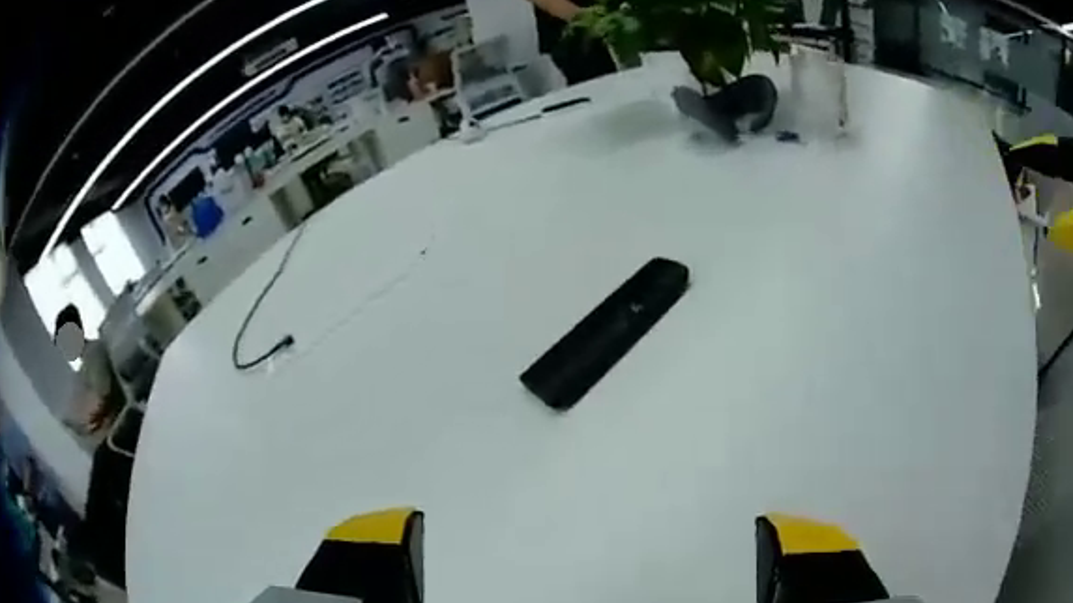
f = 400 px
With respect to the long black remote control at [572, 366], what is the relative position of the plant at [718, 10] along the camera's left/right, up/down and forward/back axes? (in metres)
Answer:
right 0.192 metres, up 0.470 metres, forward 0.164 metres
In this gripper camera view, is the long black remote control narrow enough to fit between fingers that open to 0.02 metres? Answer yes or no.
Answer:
no
